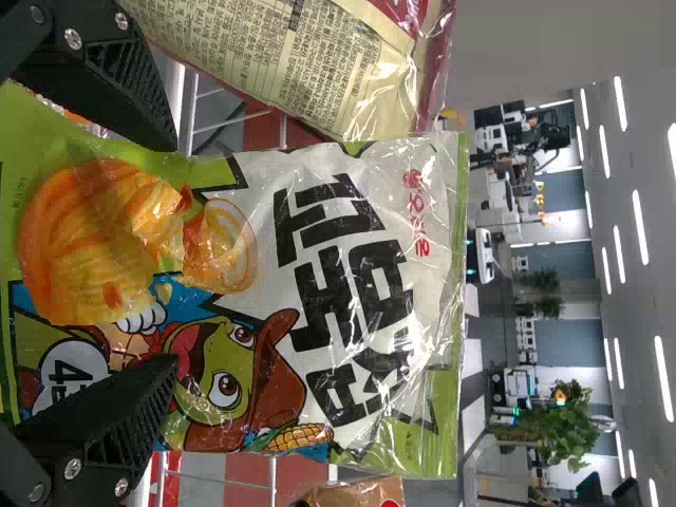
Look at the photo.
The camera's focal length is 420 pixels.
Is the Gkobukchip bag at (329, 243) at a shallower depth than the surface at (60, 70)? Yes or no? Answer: no
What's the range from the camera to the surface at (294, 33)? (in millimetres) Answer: 197 millimetres
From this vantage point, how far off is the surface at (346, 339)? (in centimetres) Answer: 17.2 centimetres
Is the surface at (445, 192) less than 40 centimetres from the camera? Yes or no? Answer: yes
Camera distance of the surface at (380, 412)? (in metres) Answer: 0.177 metres
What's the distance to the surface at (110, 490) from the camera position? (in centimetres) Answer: 8.9 centimetres
